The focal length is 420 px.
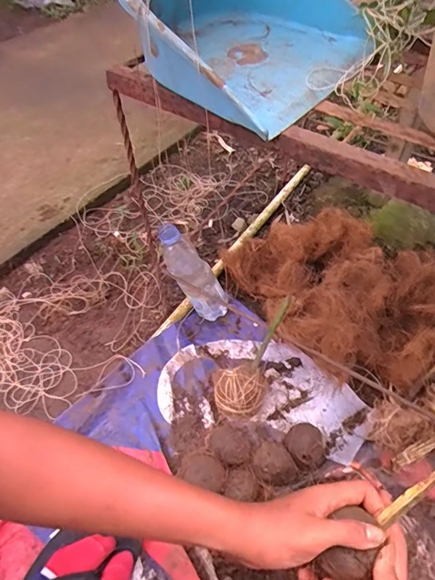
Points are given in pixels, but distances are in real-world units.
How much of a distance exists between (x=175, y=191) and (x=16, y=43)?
95.1cm

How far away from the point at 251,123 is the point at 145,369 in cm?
49.7

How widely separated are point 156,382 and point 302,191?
2.013ft

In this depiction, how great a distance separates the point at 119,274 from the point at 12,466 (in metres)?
0.61

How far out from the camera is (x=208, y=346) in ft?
2.63

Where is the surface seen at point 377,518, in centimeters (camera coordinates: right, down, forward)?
(14.7, 21.1, 38.1)

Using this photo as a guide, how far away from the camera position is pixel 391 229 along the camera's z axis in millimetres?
923

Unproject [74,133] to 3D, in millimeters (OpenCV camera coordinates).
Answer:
(-419, -461, 1242)

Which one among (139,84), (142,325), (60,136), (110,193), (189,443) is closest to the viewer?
(139,84)

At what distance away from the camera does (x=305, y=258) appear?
84.0 centimetres

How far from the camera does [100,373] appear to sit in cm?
76.7

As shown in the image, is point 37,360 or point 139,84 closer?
point 139,84

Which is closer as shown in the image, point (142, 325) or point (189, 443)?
point (189, 443)

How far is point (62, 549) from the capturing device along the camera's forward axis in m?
0.58

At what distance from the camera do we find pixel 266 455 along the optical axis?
62.9 centimetres

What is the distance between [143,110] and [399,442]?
1188mm

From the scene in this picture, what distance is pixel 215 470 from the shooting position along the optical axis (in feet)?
2.01

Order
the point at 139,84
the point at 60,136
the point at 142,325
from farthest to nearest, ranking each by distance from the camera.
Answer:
the point at 60,136, the point at 142,325, the point at 139,84

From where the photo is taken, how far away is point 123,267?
3.057 feet

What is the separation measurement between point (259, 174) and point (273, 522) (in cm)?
90.0

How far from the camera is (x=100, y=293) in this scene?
2.946 ft

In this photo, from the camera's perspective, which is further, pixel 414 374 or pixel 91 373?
pixel 91 373

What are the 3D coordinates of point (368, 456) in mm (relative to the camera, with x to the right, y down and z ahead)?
(237, 261, 650)
